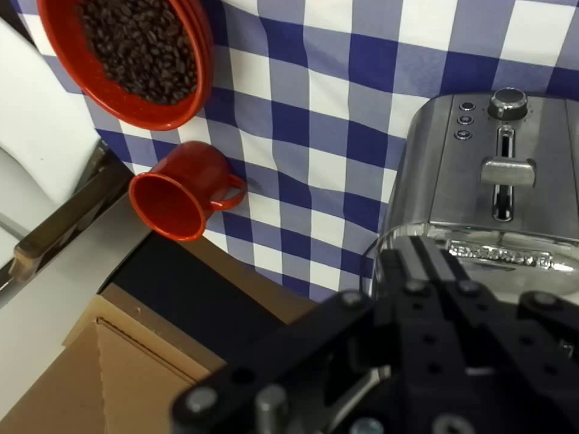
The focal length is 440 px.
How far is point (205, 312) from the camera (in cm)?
88.5
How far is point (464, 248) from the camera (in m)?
0.259
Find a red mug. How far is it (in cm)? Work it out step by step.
Position in the image: (182, 172)
Endpoints: (146, 223), (226, 159)
Apparent size = sqrt((226 - 146)^2 + (223 - 159)^2) = 102 px
True size: about 11.5 cm
Distance = focal length * true size / apparent size = 440 * 11.5 / 102 = 49.6 cm
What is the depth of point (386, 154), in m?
0.441
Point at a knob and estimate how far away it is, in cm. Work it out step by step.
Position in the image: (506, 109)
Endpoints: (489, 103), (526, 103)
Apparent size = 526 - 489 = 37 px
True size: about 2.6 cm
Distance = focal length * true size / apparent size = 440 * 2.6 / 37 = 30.9 cm
